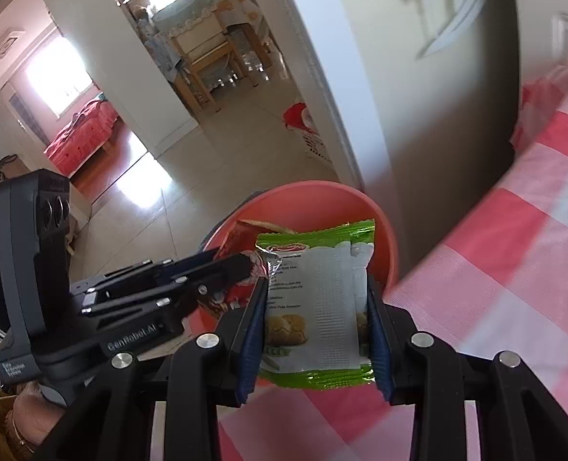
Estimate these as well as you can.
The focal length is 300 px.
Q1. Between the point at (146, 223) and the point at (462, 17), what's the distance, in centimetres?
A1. 166.2 centimetres

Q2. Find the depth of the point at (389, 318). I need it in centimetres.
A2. 8.9 centimetres

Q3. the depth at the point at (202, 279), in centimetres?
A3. 17.0 centimetres

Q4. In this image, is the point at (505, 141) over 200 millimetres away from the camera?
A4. Yes

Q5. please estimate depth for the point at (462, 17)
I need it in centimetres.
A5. 29.7 centimetres

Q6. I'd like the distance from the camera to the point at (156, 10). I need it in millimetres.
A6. 1497 millimetres

